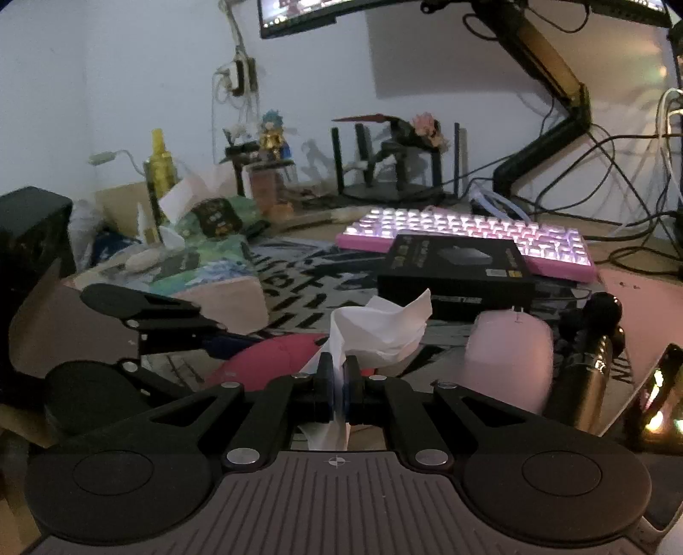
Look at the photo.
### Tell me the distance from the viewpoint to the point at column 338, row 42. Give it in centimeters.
The point at column 338, row 42 sits about 59.6 cm away.

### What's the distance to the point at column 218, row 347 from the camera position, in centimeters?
Close to 19.0 cm.

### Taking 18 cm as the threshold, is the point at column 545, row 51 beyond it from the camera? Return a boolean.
True

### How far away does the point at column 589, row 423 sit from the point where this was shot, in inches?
4.3 in or so.

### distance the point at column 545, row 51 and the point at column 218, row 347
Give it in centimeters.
Somewhere around 60.2 cm.

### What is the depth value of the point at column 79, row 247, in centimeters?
That's 140.0 cm.

